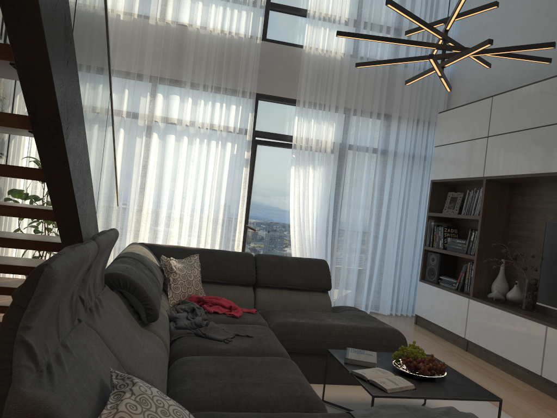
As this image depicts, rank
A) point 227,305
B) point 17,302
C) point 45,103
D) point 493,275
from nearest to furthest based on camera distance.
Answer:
point 17,302 → point 45,103 → point 227,305 → point 493,275

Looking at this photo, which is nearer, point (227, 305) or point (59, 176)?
point (59, 176)

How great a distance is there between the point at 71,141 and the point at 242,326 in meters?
1.63

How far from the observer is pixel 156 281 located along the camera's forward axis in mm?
2895

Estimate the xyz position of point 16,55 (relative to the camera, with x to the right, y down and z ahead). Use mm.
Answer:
(-752, -440, 1381)

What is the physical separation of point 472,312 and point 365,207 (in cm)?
183

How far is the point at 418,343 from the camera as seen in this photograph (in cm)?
477

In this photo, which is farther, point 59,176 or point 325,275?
point 325,275

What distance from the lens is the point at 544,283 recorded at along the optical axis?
158 inches

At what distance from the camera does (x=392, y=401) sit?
312 centimetres

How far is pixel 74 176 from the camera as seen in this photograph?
6.25 ft

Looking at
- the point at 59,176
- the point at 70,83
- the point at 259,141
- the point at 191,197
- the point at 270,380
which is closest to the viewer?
the point at 70,83

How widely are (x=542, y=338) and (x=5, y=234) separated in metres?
3.76

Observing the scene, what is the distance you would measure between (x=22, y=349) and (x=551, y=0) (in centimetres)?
516

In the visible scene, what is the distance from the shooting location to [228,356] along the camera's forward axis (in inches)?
98.1

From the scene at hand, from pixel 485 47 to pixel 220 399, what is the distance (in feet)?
6.48

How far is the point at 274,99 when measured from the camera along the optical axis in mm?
5795

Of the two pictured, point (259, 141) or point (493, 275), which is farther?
point (259, 141)

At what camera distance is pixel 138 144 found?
5.24 meters

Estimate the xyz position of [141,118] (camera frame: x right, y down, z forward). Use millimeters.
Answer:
(-1492, -978, 5240)

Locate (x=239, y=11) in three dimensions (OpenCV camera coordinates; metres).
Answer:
(-0.45, -2.24, 5.46)

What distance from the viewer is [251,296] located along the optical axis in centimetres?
383

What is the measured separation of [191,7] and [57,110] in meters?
4.25
